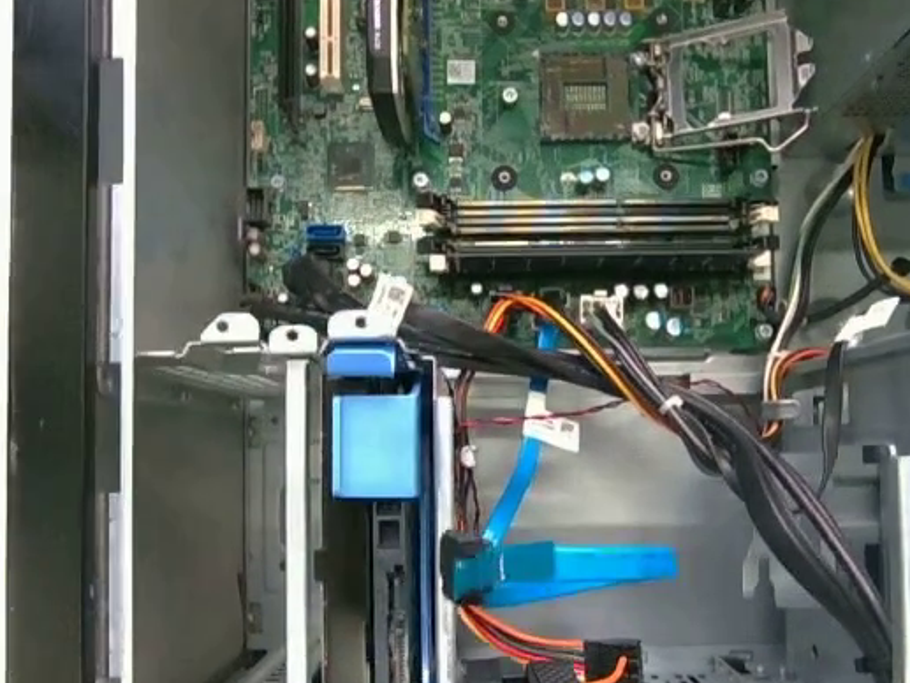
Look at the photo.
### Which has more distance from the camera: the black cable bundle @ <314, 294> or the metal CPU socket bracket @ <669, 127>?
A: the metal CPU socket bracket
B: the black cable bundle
A

